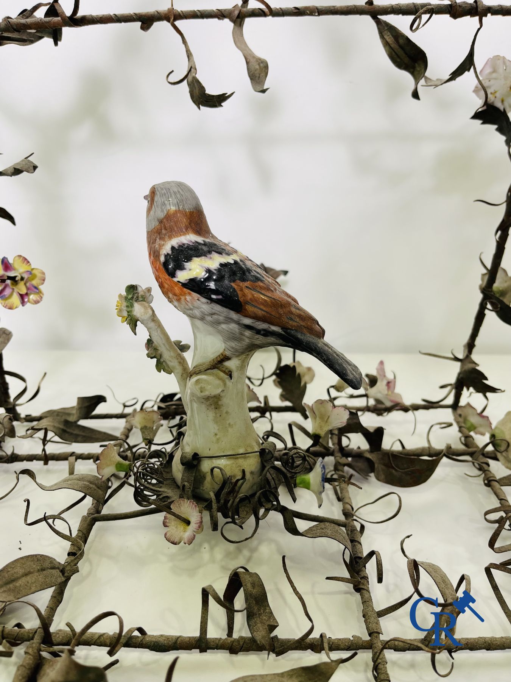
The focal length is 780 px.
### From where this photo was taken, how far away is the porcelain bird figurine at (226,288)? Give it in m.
0.332 m.

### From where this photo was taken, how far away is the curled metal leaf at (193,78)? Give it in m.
0.367 m.

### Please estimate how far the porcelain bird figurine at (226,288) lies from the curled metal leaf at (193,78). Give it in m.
0.109 m.

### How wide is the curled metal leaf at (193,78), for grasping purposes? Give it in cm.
1.3 cm.

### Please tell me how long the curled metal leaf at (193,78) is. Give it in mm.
52 mm.

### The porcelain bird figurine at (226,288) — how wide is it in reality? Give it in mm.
56 mm.

